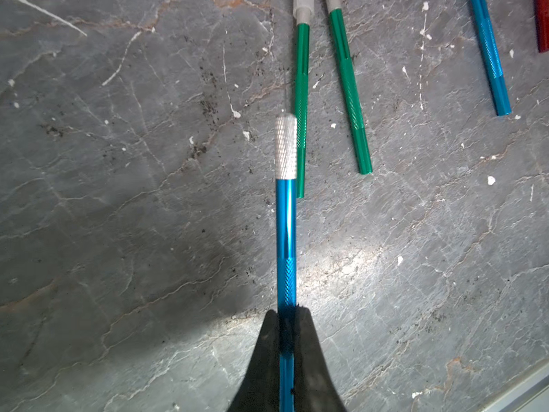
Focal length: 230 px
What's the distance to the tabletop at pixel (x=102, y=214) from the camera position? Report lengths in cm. 12.2
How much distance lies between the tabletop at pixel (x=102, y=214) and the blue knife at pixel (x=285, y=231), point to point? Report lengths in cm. 9.9
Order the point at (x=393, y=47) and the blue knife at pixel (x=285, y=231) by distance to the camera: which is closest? blue knife at pixel (x=285, y=231)
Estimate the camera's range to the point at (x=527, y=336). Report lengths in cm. 18.1
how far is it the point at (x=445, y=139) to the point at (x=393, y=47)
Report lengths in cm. 7.2
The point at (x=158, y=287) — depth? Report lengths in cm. 12.9
